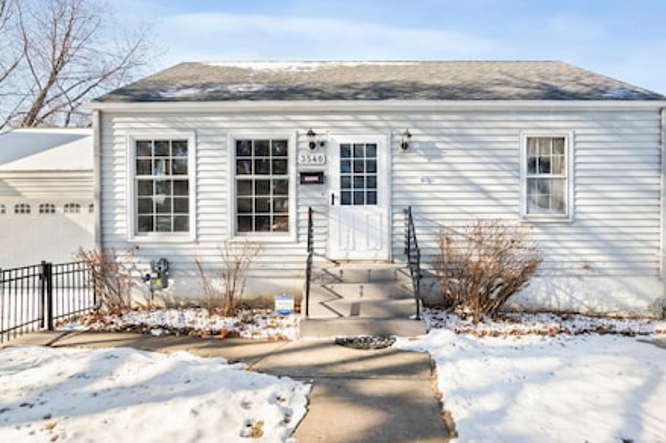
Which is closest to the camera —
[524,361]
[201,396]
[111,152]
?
[201,396]

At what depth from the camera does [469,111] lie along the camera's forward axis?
26.2 ft

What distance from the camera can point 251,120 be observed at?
27.0 feet

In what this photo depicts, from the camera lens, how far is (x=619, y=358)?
5.02m

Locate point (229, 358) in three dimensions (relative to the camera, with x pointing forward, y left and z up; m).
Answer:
(5.45, 1.27, -1.71)

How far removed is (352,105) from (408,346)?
453cm

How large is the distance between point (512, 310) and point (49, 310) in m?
7.69

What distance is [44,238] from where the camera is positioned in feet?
35.5

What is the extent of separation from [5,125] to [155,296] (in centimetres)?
1799

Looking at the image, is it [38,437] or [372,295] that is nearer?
[38,437]

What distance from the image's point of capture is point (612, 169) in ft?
25.5

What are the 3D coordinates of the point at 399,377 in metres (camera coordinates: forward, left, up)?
(4.77, -0.76, -1.74)

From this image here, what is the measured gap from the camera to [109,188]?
327 inches

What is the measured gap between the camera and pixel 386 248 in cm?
803

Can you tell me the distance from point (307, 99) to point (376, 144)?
5.12 feet

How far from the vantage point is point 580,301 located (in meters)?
7.80

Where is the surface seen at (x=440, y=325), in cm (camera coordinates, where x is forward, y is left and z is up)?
(675, -173, -165)

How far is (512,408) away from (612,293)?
5.34 m

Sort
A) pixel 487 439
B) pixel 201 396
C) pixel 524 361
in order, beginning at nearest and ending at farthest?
pixel 487 439, pixel 201 396, pixel 524 361

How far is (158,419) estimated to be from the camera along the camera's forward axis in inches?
148

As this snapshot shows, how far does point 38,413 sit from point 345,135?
19.9 feet

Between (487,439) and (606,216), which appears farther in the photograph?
(606,216)
